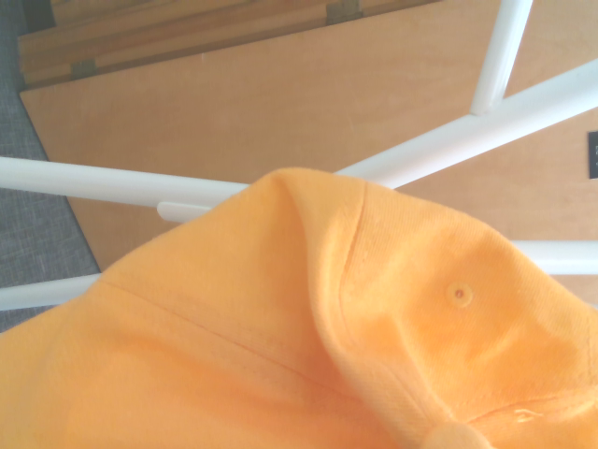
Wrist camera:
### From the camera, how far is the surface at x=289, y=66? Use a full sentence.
The surface at x=289, y=66 appears at a camera distance of 146.5 cm.

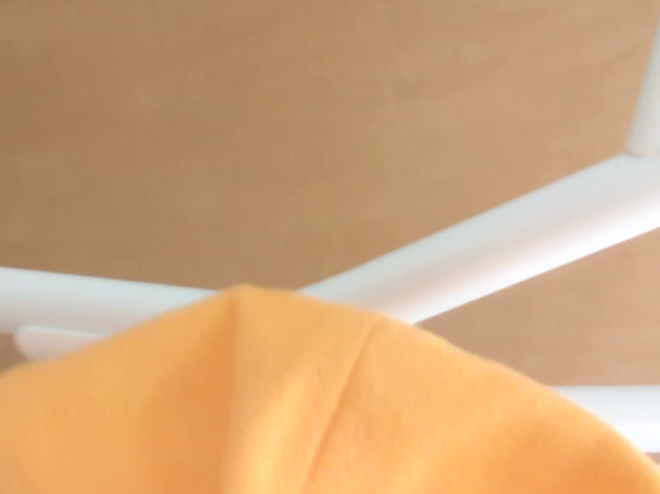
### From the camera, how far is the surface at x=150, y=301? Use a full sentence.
The surface at x=150, y=301 appears at a camera distance of 28.5 cm.

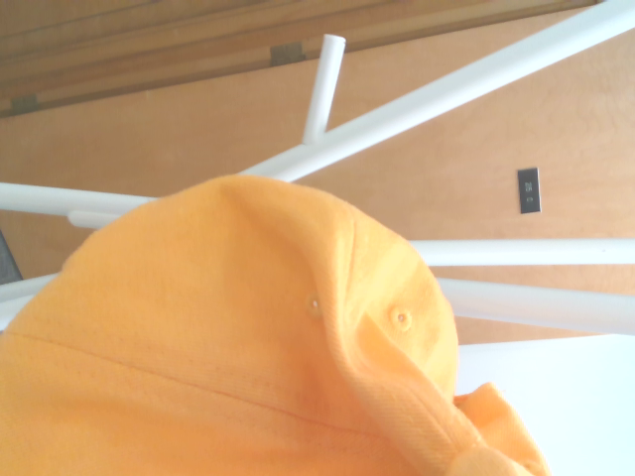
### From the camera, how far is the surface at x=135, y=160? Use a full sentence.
The surface at x=135, y=160 appears at a camera distance of 164.9 cm.

